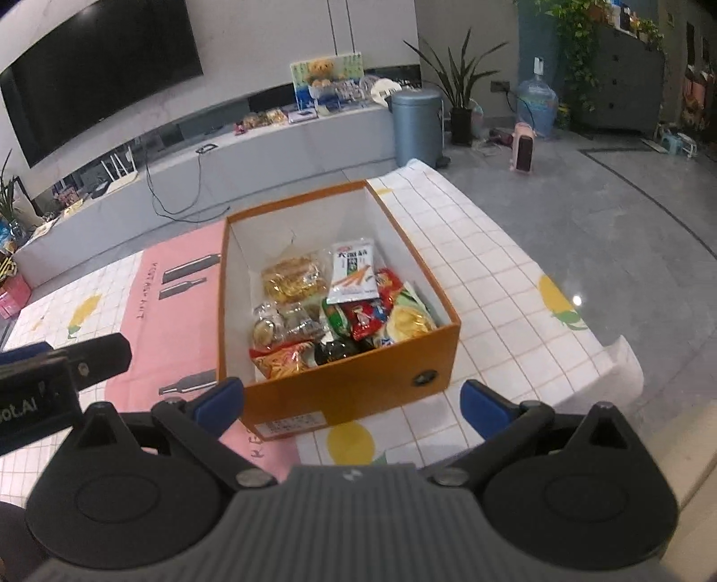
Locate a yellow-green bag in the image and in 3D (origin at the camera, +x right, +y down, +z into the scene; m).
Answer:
(409, 320), at (0.054, 0.019, 0.325)

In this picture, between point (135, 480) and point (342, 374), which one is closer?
point (135, 480)

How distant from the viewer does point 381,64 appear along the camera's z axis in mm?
1517

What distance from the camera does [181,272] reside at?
0.551m

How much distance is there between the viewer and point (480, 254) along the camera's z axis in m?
0.483

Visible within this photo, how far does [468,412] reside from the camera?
0.382 feet

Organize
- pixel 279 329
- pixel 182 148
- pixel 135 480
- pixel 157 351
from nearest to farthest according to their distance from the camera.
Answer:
pixel 135 480 < pixel 279 329 < pixel 157 351 < pixel 182 148

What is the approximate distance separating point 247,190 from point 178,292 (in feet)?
4.002

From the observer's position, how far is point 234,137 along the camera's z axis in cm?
146.6

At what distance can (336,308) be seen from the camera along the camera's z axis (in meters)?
0.397

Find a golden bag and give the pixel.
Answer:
[291,279]

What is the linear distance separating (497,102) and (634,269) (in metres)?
1.512

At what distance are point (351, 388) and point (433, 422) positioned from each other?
3.95 inches

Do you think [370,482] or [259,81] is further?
[259,81]

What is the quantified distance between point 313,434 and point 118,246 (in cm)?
179.8

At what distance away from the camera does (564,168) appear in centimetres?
148.9

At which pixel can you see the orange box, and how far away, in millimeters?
(353, 380), 277 millimeters

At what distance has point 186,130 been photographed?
1514mm

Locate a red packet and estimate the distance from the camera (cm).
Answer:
[368,315], 38.5 cm

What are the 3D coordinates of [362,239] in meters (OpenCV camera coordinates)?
(0.012, -0.097, 0.521)

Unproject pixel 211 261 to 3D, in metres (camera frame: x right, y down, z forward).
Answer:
(-0.254, -0.071, 0.557)
